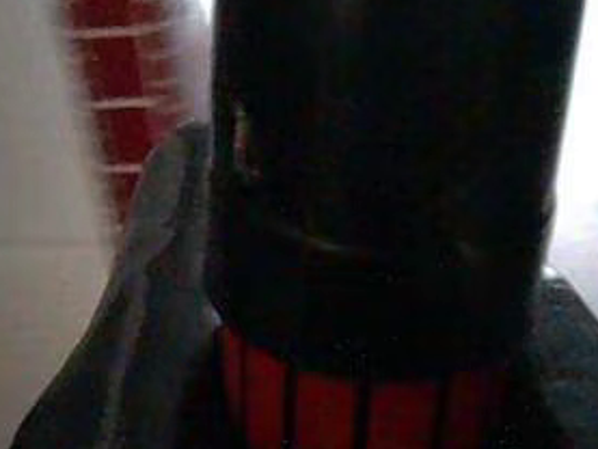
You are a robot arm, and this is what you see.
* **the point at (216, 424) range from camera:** 2.5 inches
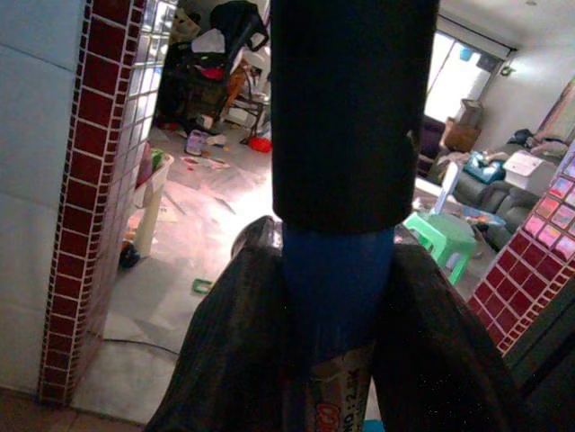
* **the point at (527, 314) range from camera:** 28.1 inches
